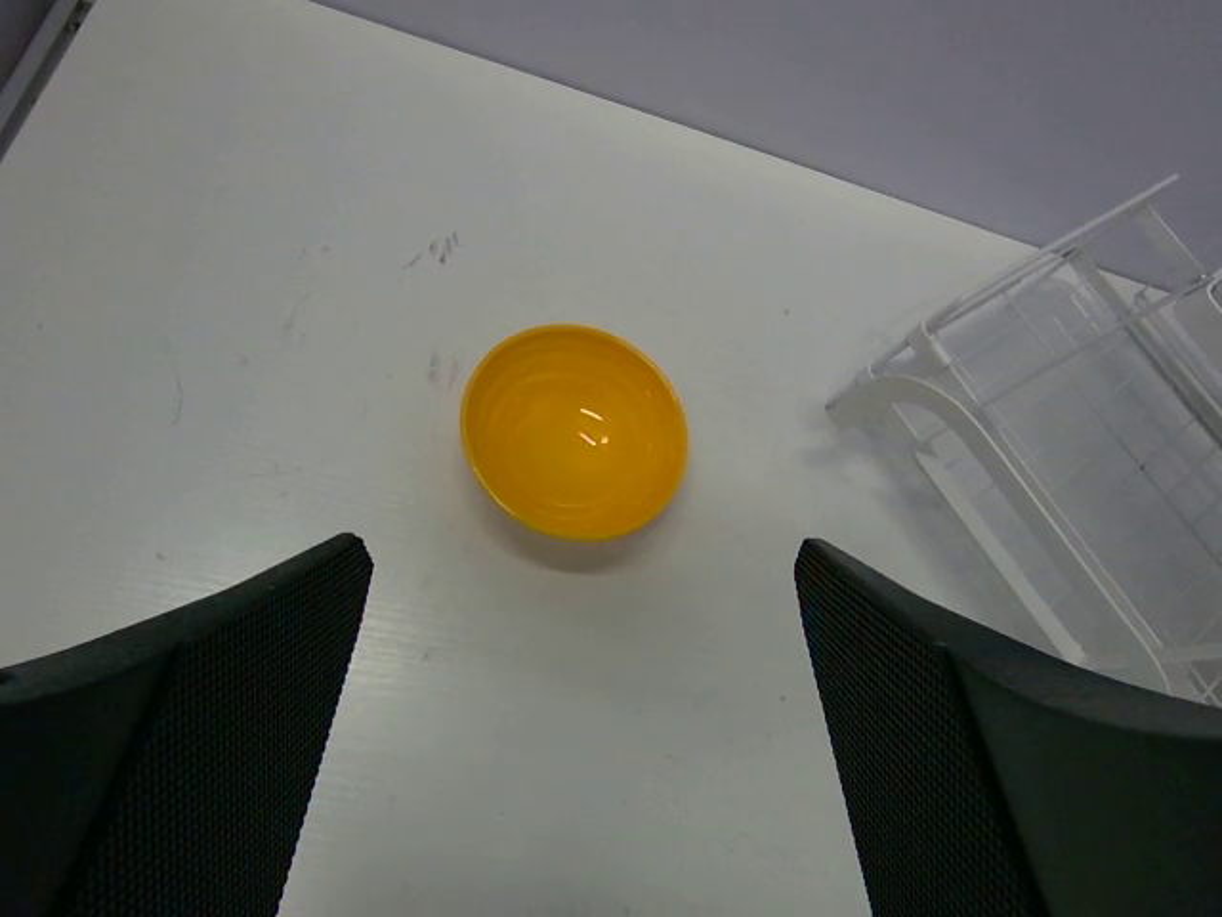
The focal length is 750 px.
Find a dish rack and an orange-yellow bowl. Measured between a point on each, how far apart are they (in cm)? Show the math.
Dish rack: at (1054, 400), depth ≈ 57.5 cm
Orange-yellow bowl: at (575, 428), depth ≈ 43.3 cm
Difference across the image ≈ 36.7 cm
Depth difference = 57.5 − 43.3 = 14.2 cm
Straight-line distance = √(difference across the image² + depth difference²) = √(36.7² + 14.2²) = 39.4 cm
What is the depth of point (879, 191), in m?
0.612
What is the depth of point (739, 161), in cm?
57.7
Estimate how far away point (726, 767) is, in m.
0.411
